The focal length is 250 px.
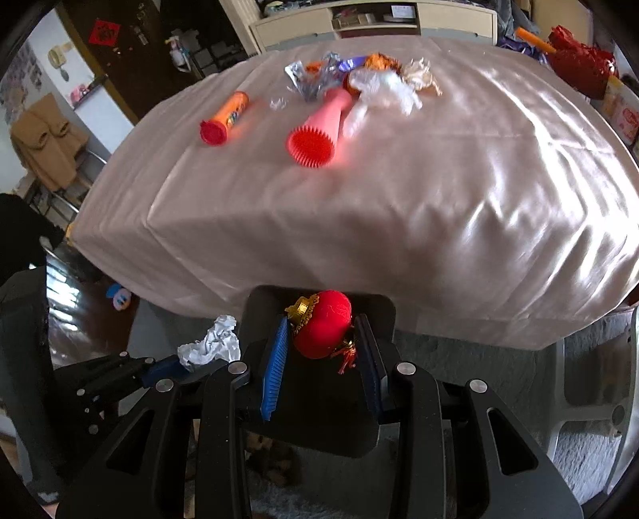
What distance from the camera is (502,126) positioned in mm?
155

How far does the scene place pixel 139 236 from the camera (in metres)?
0.237

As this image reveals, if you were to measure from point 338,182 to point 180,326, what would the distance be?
637mm

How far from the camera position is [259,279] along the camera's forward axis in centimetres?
29.4

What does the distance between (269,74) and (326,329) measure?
1.414ft

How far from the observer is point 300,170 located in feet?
0.592

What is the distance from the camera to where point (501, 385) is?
1.148 feet

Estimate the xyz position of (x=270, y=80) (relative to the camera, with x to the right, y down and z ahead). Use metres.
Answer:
(-0.078, -0.292, 0.310)

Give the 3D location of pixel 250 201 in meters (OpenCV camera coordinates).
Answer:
(-0.053, -0.046, 0.179)

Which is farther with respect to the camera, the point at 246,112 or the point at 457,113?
the point at 246,112

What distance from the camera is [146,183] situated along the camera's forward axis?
0.259 meters

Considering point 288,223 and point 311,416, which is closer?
point 288,223

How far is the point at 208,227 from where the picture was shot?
0.655 feet

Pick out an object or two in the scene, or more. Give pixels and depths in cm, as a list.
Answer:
- pink ribbed cone [316,132]: 15.1 cm
- small red lantern ornament [324,329]: 11.0 cm
- orange tube [226,120]: 23.1 cm
- dark bin [320,419]: 23.5 cm

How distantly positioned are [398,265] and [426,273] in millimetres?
26

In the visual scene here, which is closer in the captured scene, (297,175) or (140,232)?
(297,175)

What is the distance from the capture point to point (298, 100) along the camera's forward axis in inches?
9.61

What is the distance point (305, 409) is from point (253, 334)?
0.115 m
